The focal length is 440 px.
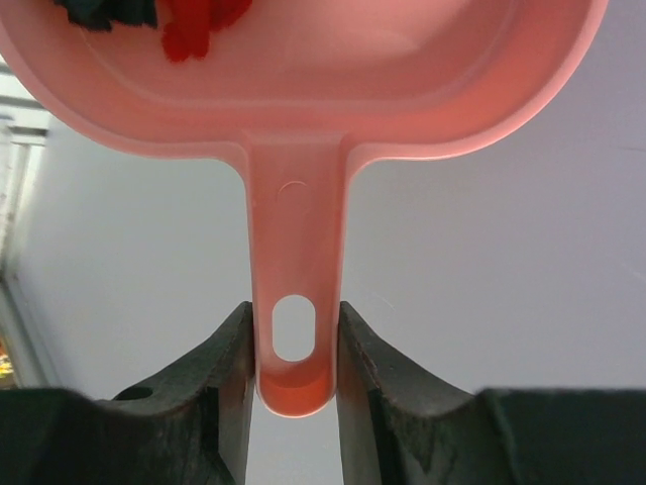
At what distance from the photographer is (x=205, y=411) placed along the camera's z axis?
2.36 inches

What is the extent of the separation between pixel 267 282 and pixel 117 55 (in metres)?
0.072

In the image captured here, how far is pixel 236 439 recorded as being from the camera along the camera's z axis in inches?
3.49

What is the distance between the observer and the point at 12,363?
1.478 ft

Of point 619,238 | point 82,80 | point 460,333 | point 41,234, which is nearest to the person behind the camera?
point 82,80

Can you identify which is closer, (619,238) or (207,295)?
(619,238)

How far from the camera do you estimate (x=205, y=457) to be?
0.059 m

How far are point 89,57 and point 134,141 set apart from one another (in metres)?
0.030

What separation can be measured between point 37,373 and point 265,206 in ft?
1.530

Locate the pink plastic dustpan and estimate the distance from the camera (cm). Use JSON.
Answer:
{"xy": [289, 91], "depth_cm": 12.6}

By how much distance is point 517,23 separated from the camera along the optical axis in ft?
0.393

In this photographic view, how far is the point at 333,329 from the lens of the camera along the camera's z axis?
124 millimetres

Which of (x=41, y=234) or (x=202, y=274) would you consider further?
(x=41, y=234)

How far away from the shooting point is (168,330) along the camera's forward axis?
0.322 m

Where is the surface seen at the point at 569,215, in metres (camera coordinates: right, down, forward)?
(0.087, -0.009, 0.159)

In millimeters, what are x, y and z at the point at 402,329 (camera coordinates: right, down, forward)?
(36, 40, 203)

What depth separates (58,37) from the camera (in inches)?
4.00

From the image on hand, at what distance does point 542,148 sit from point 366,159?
88mm
